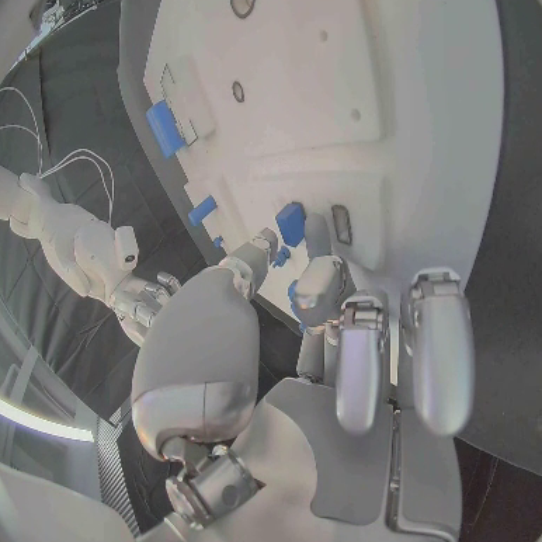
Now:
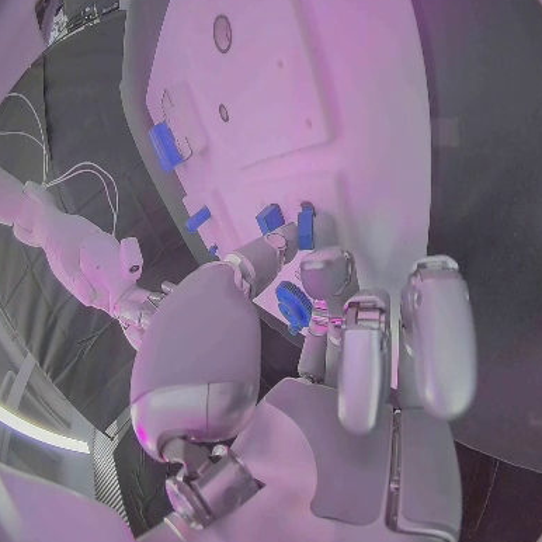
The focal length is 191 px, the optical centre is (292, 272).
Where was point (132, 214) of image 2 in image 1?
[131, 200]
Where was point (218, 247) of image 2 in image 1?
[223, 239]
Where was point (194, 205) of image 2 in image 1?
[198, 194]
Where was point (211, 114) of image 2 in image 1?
[222, 93]
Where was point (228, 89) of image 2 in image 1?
[245, 62]
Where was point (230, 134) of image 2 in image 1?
[246, 116]
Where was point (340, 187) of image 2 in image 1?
[384, 192]
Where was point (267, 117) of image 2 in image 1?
[298, 99]
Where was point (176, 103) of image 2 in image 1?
[179, 80]
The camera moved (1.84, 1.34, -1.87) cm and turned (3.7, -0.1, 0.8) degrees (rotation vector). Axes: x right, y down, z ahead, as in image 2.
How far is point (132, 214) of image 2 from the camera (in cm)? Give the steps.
Same point in image 1: (131, 200)
Lens distortion: too large to triangulate
Depth ≈ 78.2 cm
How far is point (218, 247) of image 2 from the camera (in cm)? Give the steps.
Same point in image 1: (223, 239)
Lens distortion: small
With the camera's turn undone = (223, 239) rotated by (-3.7, 0.1, -0.8) degrees = (224, 253)
Shift in x = 224 − 218 = 6 px, too small to triangulate
Depth ≈ 31.3 cm
